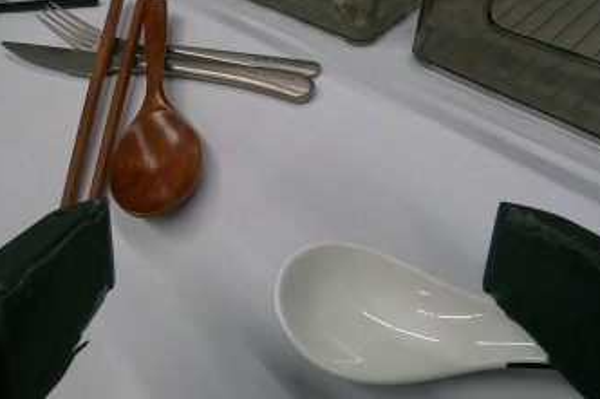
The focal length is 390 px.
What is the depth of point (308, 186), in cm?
16.8
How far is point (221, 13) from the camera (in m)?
0.272
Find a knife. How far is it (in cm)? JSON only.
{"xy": [282, 85], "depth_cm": 20.6}
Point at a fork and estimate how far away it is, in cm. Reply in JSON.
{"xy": [82, 35], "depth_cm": 27.9}
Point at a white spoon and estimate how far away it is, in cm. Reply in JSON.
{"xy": [382, 324], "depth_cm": 12.2}
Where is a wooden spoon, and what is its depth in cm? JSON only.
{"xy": [156, 165], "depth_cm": 17.0}
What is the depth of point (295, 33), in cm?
24.2
